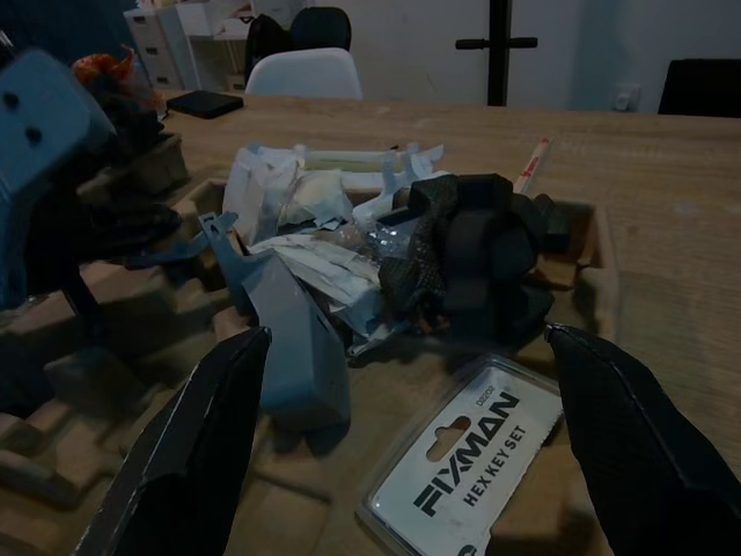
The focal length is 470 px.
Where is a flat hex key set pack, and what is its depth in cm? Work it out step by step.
Pixel: (470, 458)
Endpoints: (418, 436), (514, 489)
Apparent size = √((514 - 418)² + (489 - 436)²) = 110 px
Real size ≈ 4.4 cm
Distance = focal length × real size / apparent size = 470 × 4.4 / 110 = 18.8 cm
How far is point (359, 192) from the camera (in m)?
0.346
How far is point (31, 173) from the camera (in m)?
0.180
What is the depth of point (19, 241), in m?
0.198
